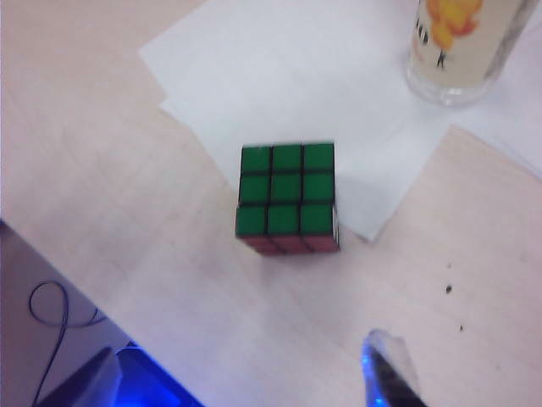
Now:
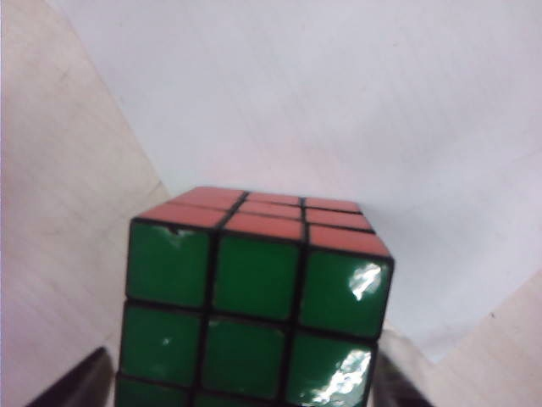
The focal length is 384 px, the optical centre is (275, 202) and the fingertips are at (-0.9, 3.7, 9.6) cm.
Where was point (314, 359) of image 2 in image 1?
[311, 180]
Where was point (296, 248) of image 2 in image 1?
[297, 145]
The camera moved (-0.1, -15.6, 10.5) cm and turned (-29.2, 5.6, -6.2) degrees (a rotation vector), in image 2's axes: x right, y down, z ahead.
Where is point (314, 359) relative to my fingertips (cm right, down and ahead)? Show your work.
In image 1: (311, 180)
Lens distortion: small
Without the rotation = (311, 180) rotated by (29.2, -5.6, 6.2) degrees = (290, -38)
Shift in y = -38 - 359 = -397 px
Pixels from centre = -38 - 202 = -240 px
Depth = (focal length * move down - pixels from centre * move ahead) / shift = (384 * (-15.6) - (-240) * 10.5) / (-397) = (-5990.4 - (-2520)) / (-397) = -3470.4 / (-397) = 8.7 cm
Right of the camera = (x - centre x) * depth / focal length = (314 - 275) * 8.7 / 384 = 0.9 cm
Down from the camera = (y - centre y) * depth / focal length = (359 - 202) * 8.7 / 384 = 3.6 cm
From the fingertips = (right, down, depth) - fingertips = (0.9, 3.6, 8.7) - (-0.9, 3.7, 9.6) = (1.8, -0.1, -0.9) cm
Would the fingertips close on that exact spot? yes
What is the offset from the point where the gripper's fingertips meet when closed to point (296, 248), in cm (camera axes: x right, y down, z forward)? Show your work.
In image 1: (297, 145)
Lens distortion: small
Without the rotation = (297, 145) rotated by (29.2, -5.6, 6.2) degrees = (279, -92)
Shift in y = -92 - 248 = -340 px
Pixels from centre = -92 - 202 = -294 px
Depth = (focal length * move down - pixels from centre * move ahead) / shift = (384 * (-15.6) - (-294) * 10.5) / (-340) = (-5990.4 - (-3087)) / (-340) = -2903.4 / (-340) = 8.5 cm
Right of the camera = (x - centre x) * depth / focal length = (296 - 275) * 8.5 / 384 = 0.5 cm
Down from the camera = (y - centre y) * depth / focal length = (248 - 202) * 8.5 / 384 = 1.0 cm
From the fingertips = (right, down, depth) - fingertips = (0.5, 1.0, 8.5) - (-0.9, 3.7, 9.6) = (1.4, -2.7, -1.1) cm
Would the fingertips close on that exact spot? no
